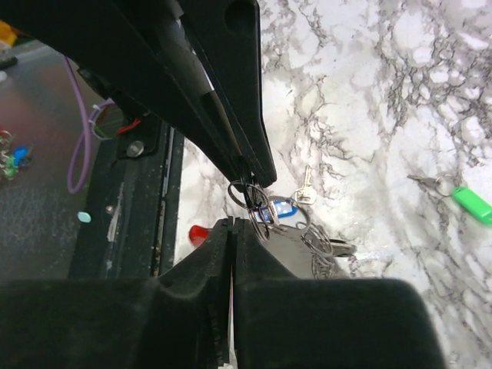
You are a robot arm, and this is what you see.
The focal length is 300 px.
Which is closer to the end-of-arm tool, the red-tagged key at (x=197, y=234) or the green-tagged key at (x=477, y=207)?
the red-tagged key
Right or left: which way to slide the gripper toward the silver key at (x=304, y=195)?
right
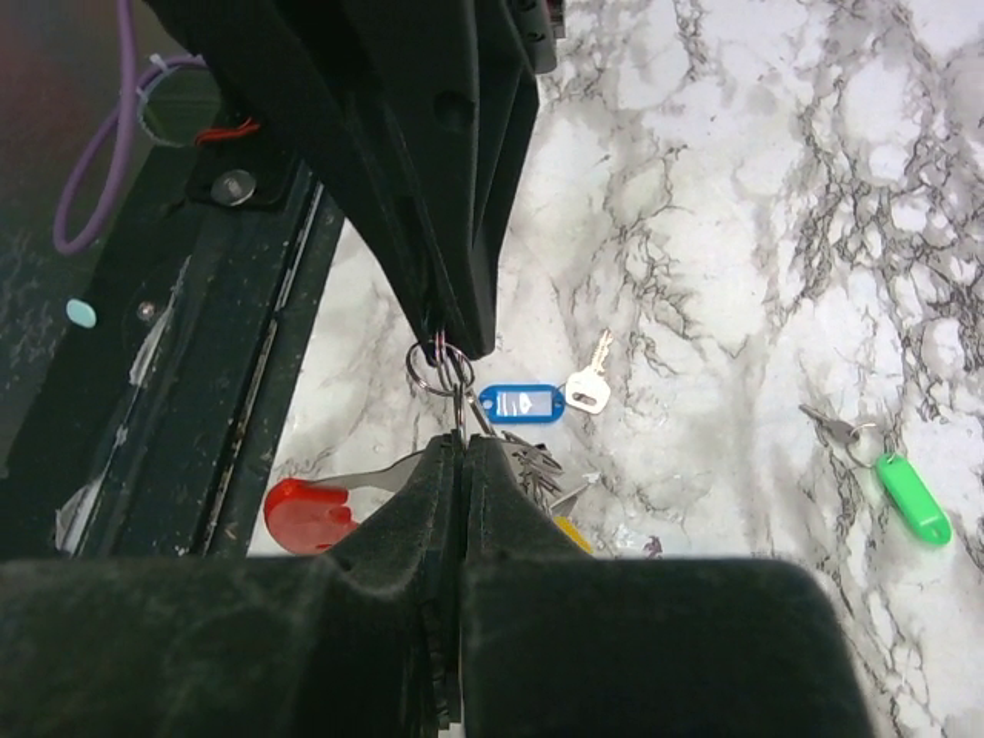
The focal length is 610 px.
Which is closer to the end-of-arm tool, the blue-tagged key at (x=508, y=403) or the green-tagged key at (x=924, y=514)?
the blue-tagged key
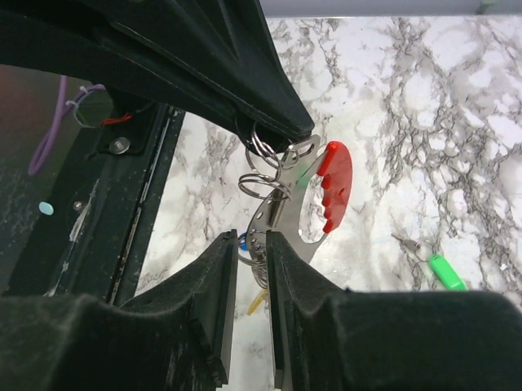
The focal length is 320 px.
Which is closer to the end-of-arm tool, the yellow tag or the green-tagged key?
the yellow tag
